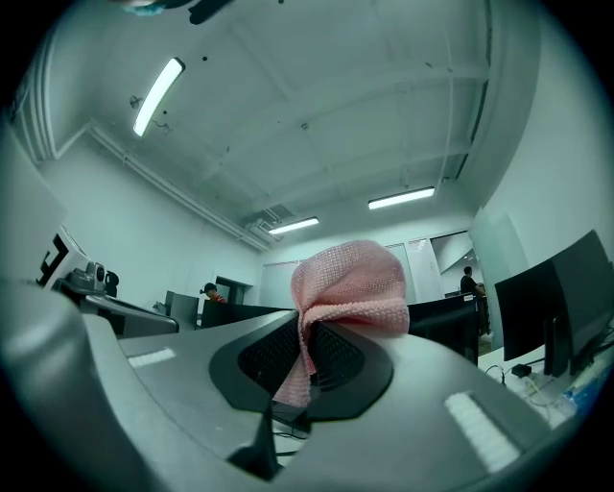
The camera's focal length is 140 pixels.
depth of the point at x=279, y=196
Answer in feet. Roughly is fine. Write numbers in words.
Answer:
Ten feet
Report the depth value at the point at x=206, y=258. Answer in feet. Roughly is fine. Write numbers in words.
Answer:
Nine feet
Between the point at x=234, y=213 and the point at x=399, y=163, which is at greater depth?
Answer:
The point at x=234, y=213
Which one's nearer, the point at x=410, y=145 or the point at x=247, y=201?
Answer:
The point at x=410, y=145
